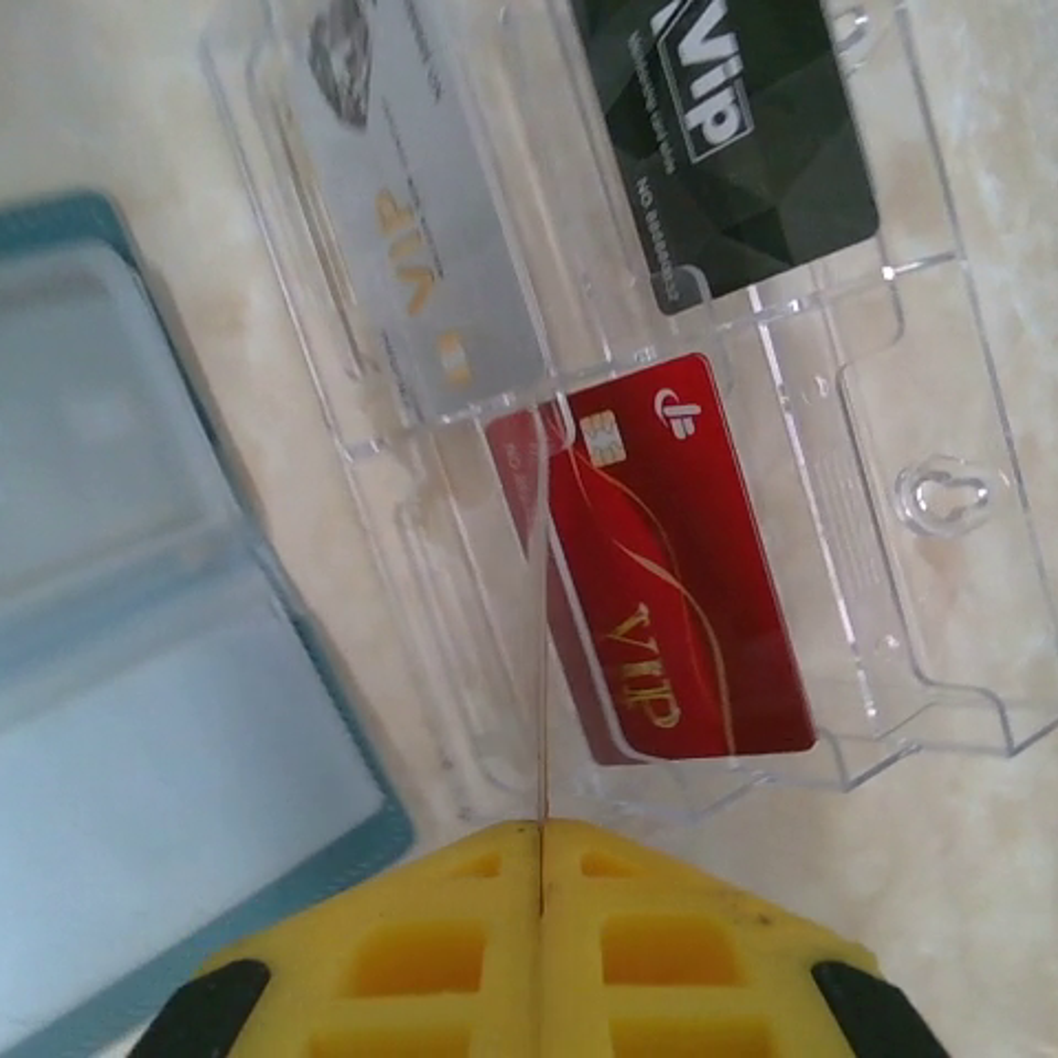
**Question:** How far back from the lens is the silver card at (417, 221), in inches? Number only.
**Answer:** 7.1

**Question:** Estimate the true distance between the red VIP card at (682, 563) and the silver card at (417, 221). [inches] Number only.
**Answer:** 3.5

**Question:** The black VIP card at (726, 122) from the holder at (31, 640), distance, in inches? Number only.
**Answer:** 6.6

**Question:** Compute the real length of the red VIP card at (682, 563). [inches] Number only.
**Answer:** 3.4

